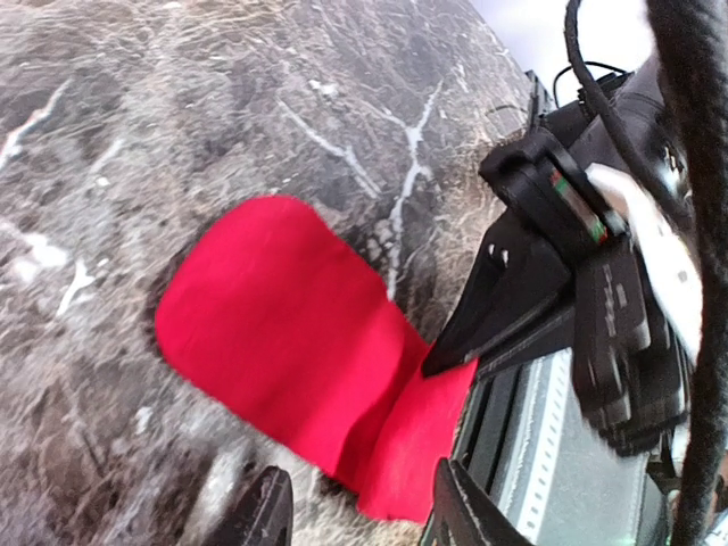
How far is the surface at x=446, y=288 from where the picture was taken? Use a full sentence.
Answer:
In this image, the depth of the surface at x=446, y=288 is roughly 21.6 cm.
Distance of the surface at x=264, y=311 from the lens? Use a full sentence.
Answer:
The range from the camera to the surface at x=264, y=311 is 13.6 cm.
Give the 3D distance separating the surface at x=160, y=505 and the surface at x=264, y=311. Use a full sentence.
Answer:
The actual distance between the surface at x=160, y=505 and the surface at x=264, y=311 is close to 7.6 cm.
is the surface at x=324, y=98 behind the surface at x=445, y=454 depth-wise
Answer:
Yes
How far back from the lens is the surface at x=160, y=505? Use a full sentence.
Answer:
The estimated depth of the surface at x=160, y=505 from the camera is 9.6 cm.
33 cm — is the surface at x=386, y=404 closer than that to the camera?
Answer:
Yes
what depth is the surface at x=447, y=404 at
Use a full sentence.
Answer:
Measured from the camera, the surface at x=447, y=404 is 15.2 cm away.
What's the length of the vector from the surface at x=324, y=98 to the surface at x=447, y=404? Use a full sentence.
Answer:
The estimated distance from the surface at x=447, y=404 to the surface at x=324, y=98 is 16.3 cm.
